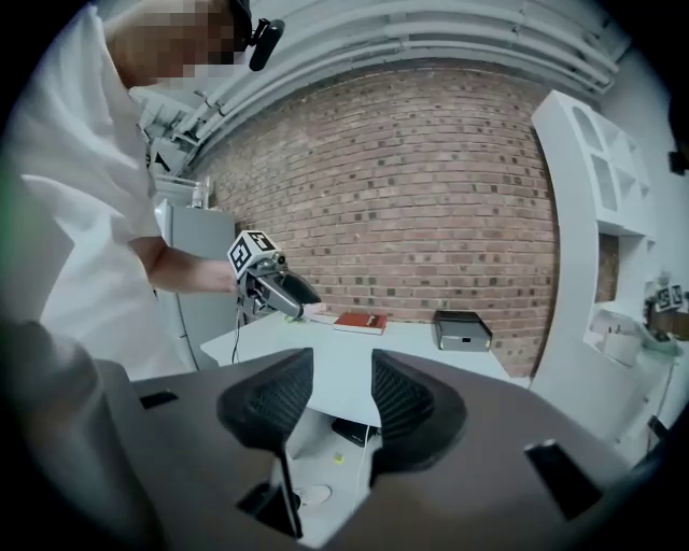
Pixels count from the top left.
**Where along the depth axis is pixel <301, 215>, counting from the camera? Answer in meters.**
0.987

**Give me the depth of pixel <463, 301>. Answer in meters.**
0.726

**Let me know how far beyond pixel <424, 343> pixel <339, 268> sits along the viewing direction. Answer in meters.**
0.327

